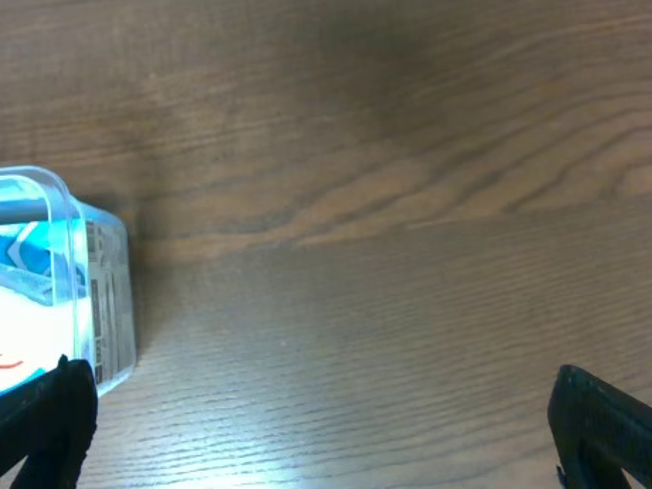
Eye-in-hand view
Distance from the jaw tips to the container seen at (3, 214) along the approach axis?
17.7 centimetres
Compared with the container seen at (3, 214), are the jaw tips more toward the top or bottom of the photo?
bottom
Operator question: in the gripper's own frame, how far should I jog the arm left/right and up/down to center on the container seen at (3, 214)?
19.0 centimetres to the left and 3.2 centimetres down
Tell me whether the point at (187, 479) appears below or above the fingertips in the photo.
below
